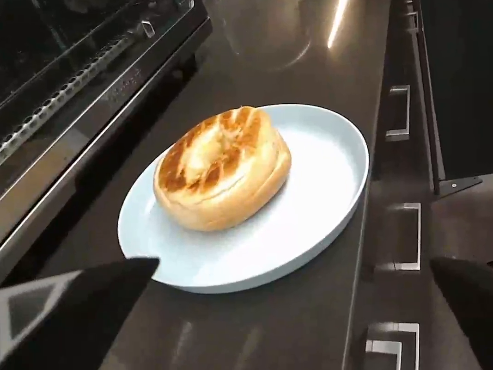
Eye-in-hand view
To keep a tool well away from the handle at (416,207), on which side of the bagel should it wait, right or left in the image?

Left

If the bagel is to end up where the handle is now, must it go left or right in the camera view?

Right

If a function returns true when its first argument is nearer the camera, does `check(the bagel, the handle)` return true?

Yes

